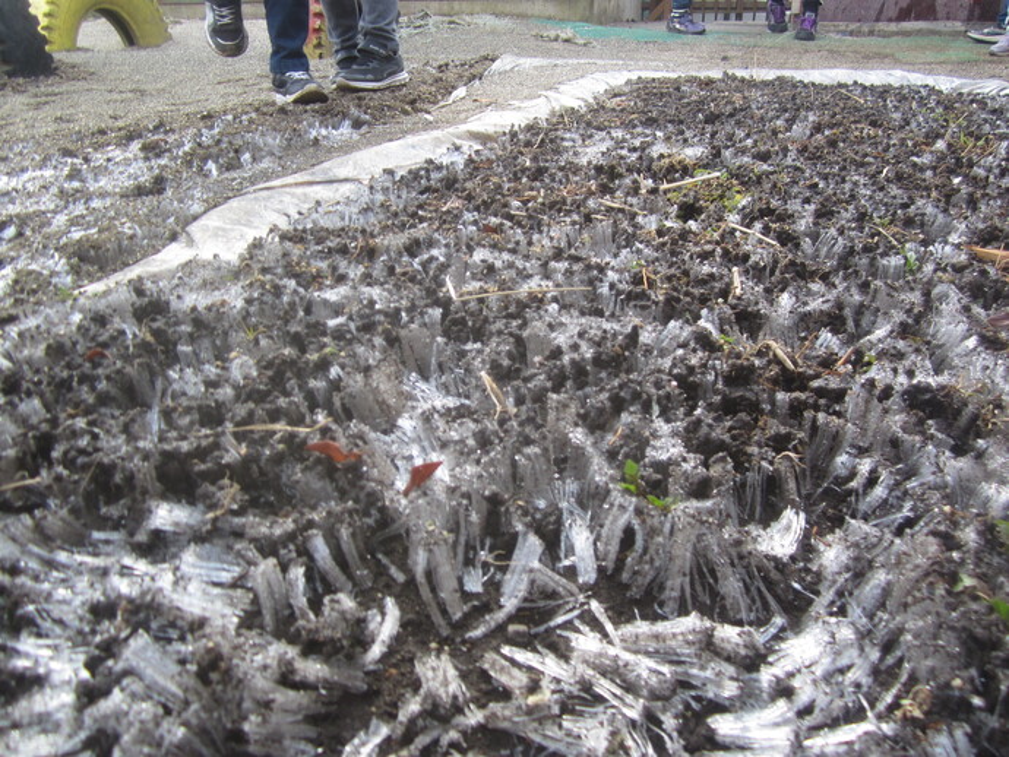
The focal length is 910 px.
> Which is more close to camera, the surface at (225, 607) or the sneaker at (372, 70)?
surface at (225, 607)
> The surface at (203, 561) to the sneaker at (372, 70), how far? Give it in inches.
80.9
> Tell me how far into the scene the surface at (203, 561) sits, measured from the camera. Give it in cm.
100.7
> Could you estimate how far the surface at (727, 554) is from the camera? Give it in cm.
103.2
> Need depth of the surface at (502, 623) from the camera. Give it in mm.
1005
